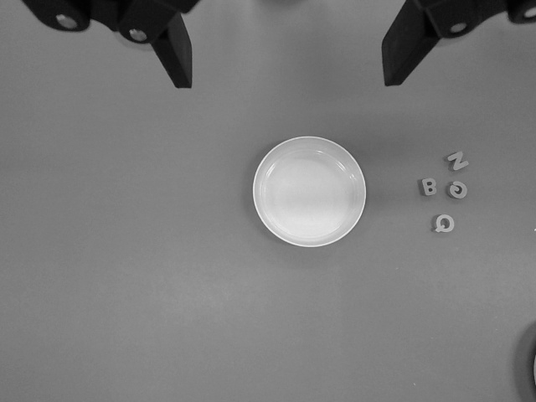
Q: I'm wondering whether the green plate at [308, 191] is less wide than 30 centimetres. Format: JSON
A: {"estimate": true}
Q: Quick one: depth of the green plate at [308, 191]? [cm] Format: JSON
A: {"estimate_cm": 58.9}
